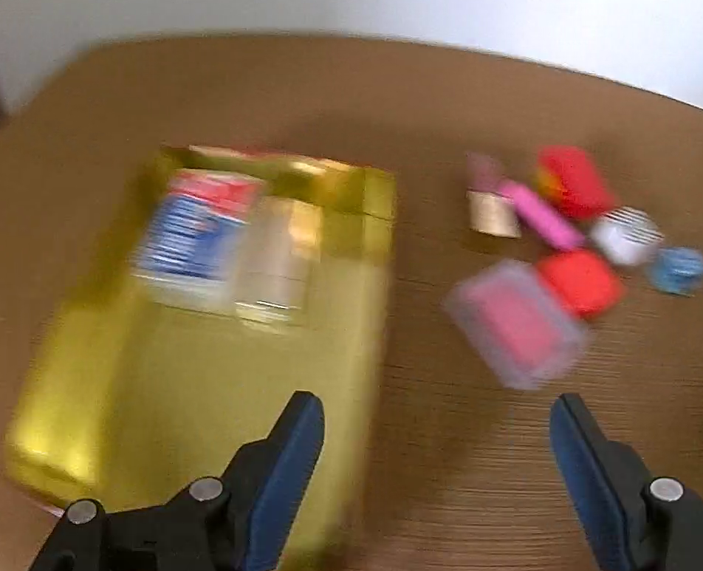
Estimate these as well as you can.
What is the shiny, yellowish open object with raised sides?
A gold tray or box
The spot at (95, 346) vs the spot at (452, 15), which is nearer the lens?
The spot at (95, 346).
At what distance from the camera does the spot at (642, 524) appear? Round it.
6 cm.
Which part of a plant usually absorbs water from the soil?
The roots
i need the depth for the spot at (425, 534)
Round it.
20 cm.
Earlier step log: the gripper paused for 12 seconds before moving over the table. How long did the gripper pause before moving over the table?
12 seconds
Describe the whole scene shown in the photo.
A two-fingered gripper is held above a brown wooden surface. On the left is a shiny gold container with a couple of items inside, and on the right is a loose group of small colorful objects. The picture is somewhat blurry, and a pale background shows at the top.
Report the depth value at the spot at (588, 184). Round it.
31 cm.
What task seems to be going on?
The gripper seems to be packing small items into a container.
